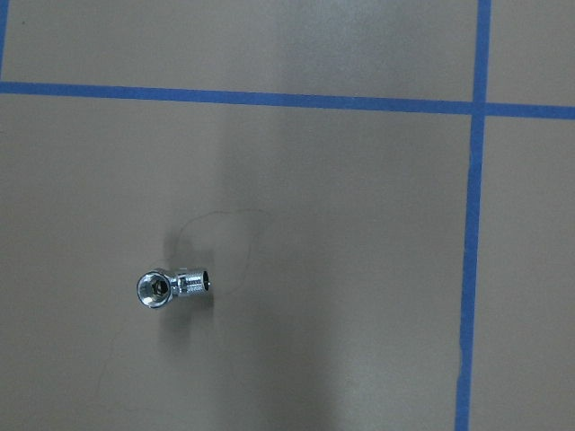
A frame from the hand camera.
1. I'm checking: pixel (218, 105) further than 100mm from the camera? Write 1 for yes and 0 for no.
1
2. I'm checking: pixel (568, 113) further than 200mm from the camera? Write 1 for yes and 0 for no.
1
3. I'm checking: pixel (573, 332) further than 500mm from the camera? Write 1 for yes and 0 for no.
0
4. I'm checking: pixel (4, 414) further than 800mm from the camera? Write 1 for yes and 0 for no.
0
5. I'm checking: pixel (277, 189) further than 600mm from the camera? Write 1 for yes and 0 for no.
0
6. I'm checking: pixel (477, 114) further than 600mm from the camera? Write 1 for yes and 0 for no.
0
